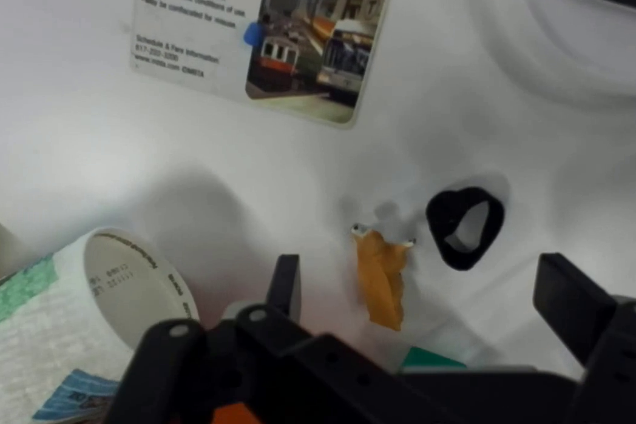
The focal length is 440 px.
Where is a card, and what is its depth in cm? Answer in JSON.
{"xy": [297, 74], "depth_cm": 16.5}
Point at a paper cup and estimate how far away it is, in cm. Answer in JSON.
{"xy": [43, 338], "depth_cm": 13.8}
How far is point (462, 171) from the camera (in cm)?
17.6
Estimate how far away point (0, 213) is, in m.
0.19
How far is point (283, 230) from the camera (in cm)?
18.8
